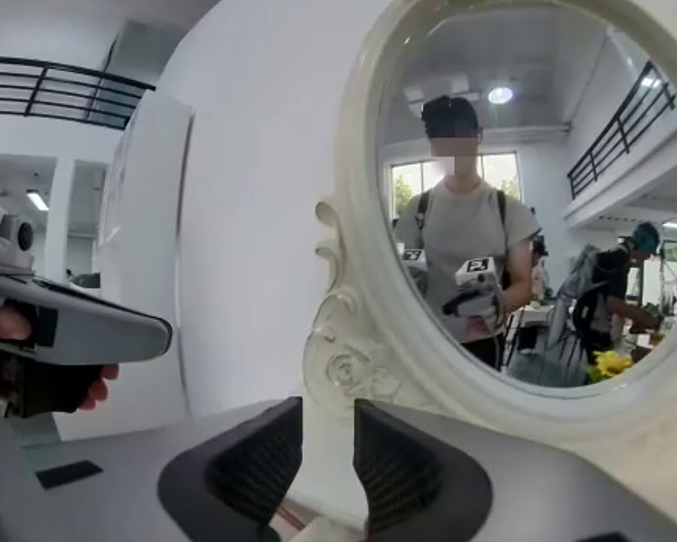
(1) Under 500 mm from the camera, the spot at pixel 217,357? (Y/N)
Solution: N.
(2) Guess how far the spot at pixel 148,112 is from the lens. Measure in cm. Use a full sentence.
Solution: The spot at pixel 148,112 has a depth from the camera of 76.3 cm.
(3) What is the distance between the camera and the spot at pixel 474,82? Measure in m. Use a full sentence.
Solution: Seen from the camera, the spot at pixel 474,82 lies at a depth of 0.245 m.
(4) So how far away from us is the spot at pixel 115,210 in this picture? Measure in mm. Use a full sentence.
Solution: Looking through the camera, the spot at pixel 115,210 is about 742 mm away.
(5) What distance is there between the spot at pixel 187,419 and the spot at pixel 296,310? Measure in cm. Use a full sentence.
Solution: In the real scene, the spot at pixel 187,419 and the spot at pixel 296,310 are separated by 99.2 cm, point to point.
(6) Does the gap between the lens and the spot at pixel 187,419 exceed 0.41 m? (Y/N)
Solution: Y.
